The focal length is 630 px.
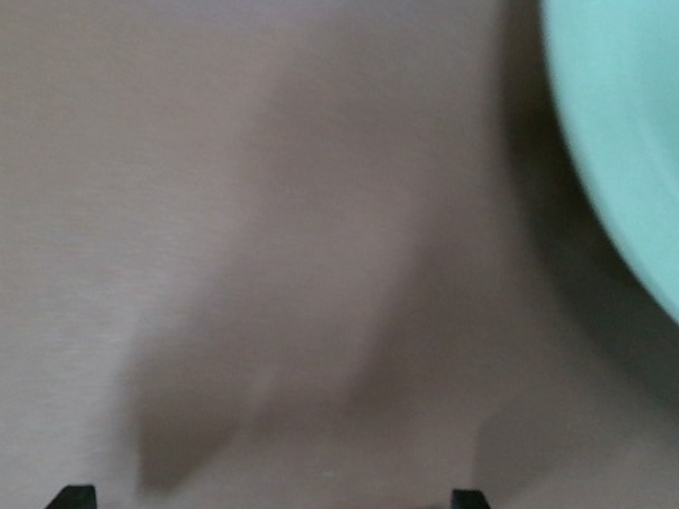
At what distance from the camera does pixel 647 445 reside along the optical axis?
15.8 centimetres

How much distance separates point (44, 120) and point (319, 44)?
7.1 cm

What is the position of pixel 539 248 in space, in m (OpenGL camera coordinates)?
(0.049, 0.001, -0.155)

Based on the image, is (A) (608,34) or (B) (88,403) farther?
(B) (88,403)

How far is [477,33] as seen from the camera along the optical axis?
0.497 ft

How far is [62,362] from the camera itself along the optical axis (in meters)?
0.160

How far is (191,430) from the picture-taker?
0.161 meters

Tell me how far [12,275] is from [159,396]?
49 millimetres

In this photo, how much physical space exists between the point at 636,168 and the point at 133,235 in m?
0.120

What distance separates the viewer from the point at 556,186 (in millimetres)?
154

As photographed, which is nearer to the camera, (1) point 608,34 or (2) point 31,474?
(1) point 608,34

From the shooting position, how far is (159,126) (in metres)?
0.155

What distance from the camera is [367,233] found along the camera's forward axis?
0.156 meters

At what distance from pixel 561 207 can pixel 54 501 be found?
0.447 ft

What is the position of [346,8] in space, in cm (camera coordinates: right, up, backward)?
(0.2, 5.9, -15.2)

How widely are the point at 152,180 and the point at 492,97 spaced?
0.086 m

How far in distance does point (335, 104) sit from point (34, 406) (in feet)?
0.364

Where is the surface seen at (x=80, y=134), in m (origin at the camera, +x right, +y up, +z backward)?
(-0.065, 0.030, -0.156)

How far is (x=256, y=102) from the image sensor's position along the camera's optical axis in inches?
6.07

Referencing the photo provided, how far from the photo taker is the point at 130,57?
0.506ft
